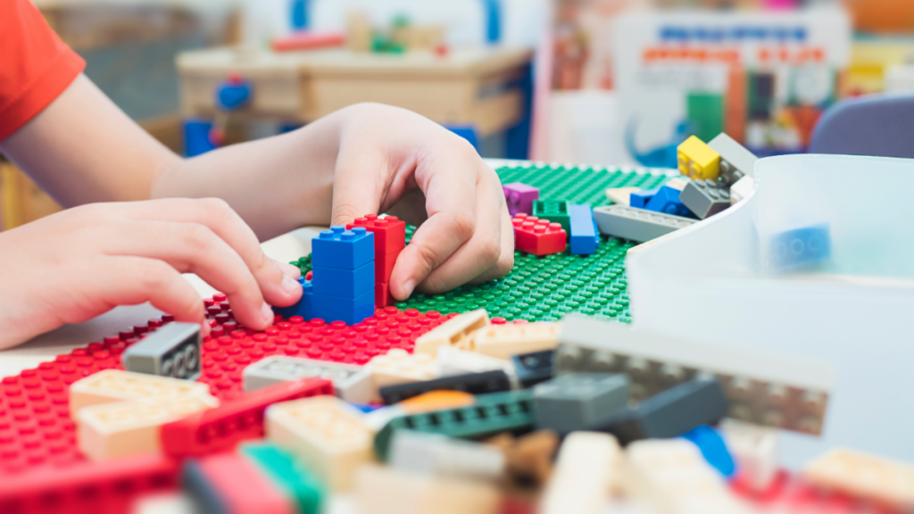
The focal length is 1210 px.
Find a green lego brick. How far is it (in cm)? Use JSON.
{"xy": [466, 418], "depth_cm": 26.1}
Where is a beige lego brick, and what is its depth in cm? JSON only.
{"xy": [132, 424], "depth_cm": 27.3}
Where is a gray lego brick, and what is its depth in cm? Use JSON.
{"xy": [689, 359], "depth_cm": 27.9}
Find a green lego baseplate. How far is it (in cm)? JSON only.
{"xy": [549, 271], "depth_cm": 45.6}
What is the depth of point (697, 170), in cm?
49.7
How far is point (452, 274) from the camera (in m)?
0.423
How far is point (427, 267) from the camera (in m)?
0.416
